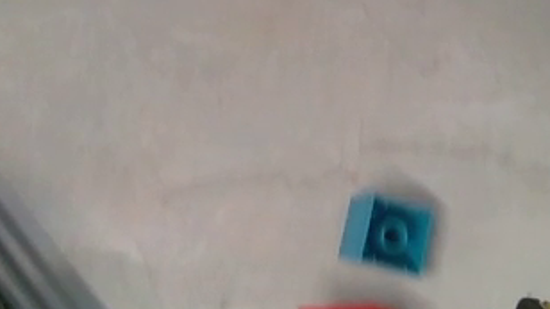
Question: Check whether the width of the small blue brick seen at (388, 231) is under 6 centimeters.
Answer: yes

